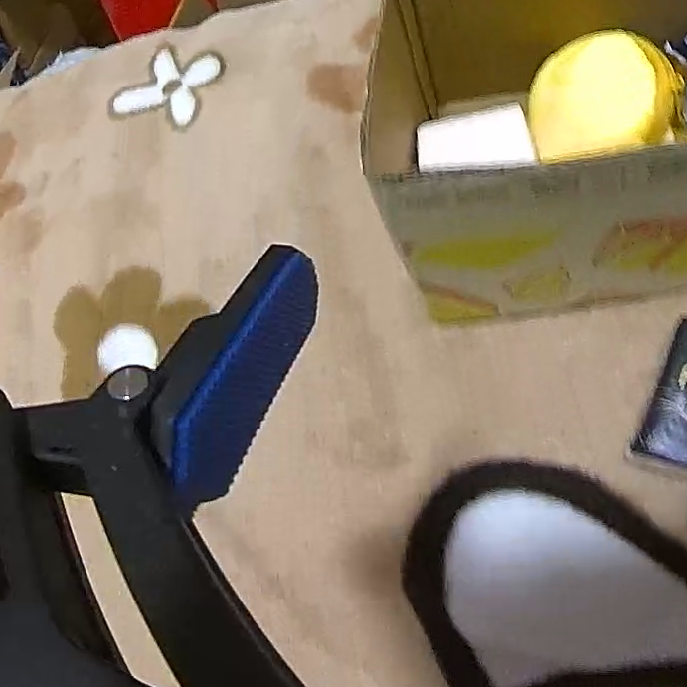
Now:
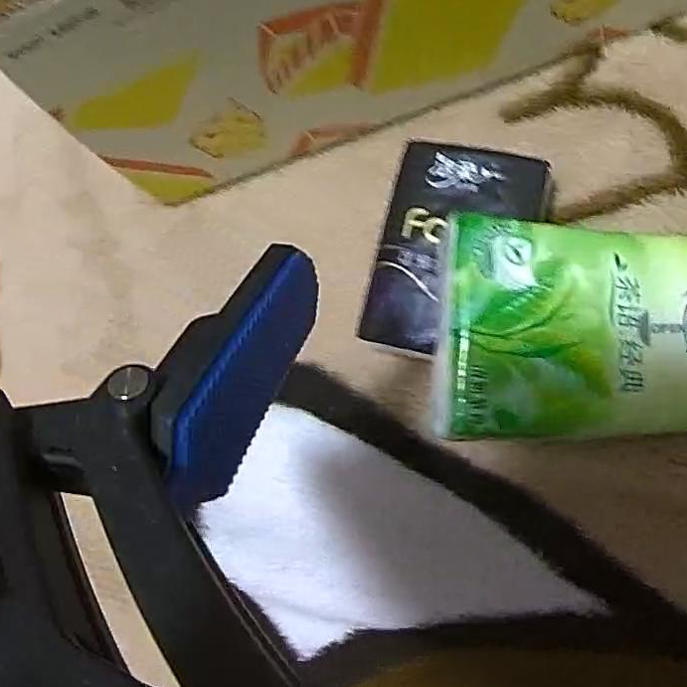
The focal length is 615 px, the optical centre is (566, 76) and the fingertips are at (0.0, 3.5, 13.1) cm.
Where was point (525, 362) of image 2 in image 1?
out of view
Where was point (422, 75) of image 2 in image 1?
out of view
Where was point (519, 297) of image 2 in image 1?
out of view
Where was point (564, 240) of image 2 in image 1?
out of view
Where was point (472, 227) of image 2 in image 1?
out of view
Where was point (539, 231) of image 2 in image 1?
out of view
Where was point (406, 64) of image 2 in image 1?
out of view
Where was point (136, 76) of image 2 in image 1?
[502, 237]
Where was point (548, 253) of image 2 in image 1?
out of view
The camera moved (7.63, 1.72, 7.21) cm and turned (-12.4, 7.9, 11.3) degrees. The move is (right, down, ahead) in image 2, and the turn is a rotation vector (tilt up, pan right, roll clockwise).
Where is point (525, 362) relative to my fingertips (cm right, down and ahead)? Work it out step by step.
In image 1: out of view, so can't triangulate
Estimated depth ~ 12.2 cm
Right of the camera ~ -0.9 cm
Down from the camera ~ 6.2 cm
From the fingertips = (right, down, depth) - fingertips = (-0.9, 6.2, 12.2) - (0.0, 3.5, 13.1) = (-0.9, 2.7, -0.9) cm
Between the fingers? no
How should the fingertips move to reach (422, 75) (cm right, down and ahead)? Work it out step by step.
In image 1: out of view, so can't triangulate
Estimated depth ~ 19.4 cm
Right of the camera = (x - centre x) * depth / focal length = (422 - 566) * 19.4 / 615 = -4.5 cm
Down from the camera = (y - centre y) * depth / focal length = (75 - 76) * 19.4 / 615 = 0.0 cm
From the fingertips = (right, down, depth) - fingertips = (-4.5, 0.0, 19.4) - (0.0, 3.5, 13.1) = (-4.5, -3.5, 6.3) cm
Between the fingers? no
